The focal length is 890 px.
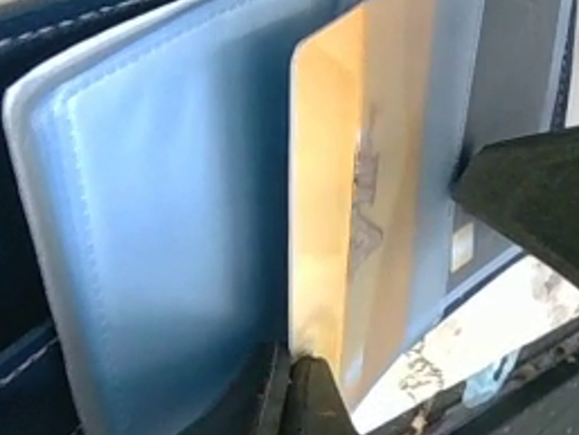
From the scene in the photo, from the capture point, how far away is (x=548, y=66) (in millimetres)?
204

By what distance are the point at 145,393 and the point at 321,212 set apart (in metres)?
0.04

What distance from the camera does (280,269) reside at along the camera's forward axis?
0.512 feet

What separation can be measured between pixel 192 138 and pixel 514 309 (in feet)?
0.50

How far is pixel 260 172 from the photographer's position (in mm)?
143

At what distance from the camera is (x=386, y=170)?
6.60 inches

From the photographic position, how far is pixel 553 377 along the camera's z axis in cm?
30.9

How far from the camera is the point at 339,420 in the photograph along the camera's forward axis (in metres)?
0.11

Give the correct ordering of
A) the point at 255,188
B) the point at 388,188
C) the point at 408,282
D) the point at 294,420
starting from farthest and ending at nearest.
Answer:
the point at 408,282 > the point at 388,188 > the point at 255,188 > the point at 294,420

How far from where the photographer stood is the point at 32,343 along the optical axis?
120 mm

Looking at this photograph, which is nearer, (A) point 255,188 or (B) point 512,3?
(A) point 255,188

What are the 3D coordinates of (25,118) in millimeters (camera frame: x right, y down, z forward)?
(-30, -11, 104)

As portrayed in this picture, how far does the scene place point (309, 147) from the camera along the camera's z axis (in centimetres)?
13.9

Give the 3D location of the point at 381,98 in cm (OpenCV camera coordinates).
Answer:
(1.7, -2.1, 15.8)

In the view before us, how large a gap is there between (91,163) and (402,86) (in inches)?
2.79

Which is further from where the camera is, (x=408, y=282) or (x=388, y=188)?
(x=408, y=282)

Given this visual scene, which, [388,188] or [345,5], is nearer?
[345,5]

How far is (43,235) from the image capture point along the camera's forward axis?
0.368 feet

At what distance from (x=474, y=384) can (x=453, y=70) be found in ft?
0.42

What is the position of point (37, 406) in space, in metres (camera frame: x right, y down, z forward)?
(-0.035, 0.026, 0.123)

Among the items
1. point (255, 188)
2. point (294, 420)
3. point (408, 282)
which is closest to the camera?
point (294, 420)

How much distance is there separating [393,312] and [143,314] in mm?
78
